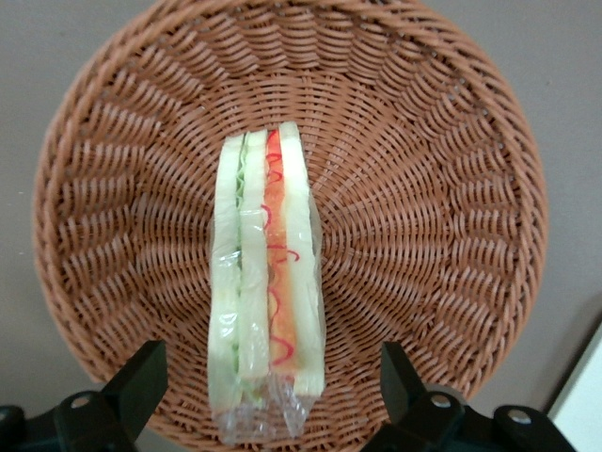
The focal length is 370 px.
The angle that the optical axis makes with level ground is 79°.
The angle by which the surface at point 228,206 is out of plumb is 50°.
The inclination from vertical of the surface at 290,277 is 57°.
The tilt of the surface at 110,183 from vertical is 27°.
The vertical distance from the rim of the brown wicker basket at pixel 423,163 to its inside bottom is 45 mm.
